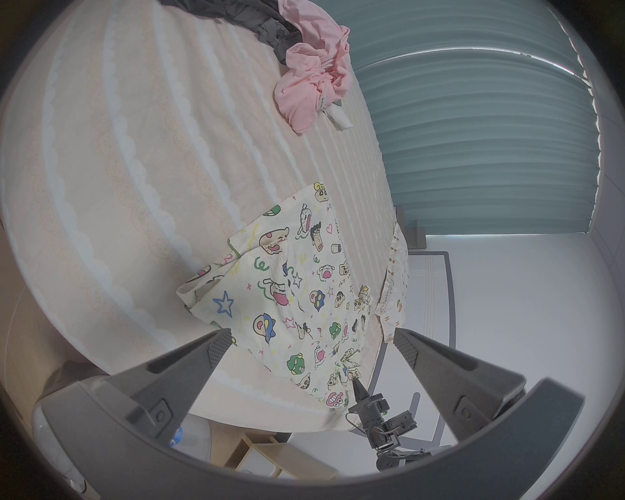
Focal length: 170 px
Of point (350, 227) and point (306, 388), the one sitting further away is point (350, 227).
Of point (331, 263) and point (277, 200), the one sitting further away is point (331, 263).
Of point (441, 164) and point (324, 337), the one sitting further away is point (441, 164).
